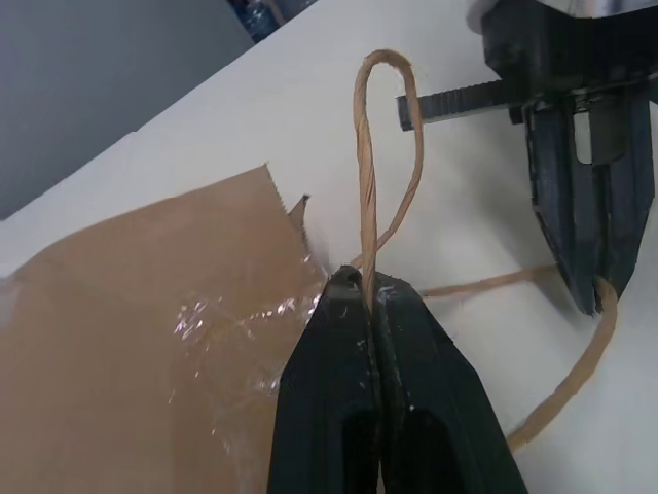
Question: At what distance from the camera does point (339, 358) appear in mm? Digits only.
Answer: 65

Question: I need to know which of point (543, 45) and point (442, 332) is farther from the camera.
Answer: point (543, 45)

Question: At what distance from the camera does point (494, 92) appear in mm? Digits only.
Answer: 132

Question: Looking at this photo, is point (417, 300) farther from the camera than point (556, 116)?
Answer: No.

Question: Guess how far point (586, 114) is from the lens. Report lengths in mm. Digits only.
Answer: 122

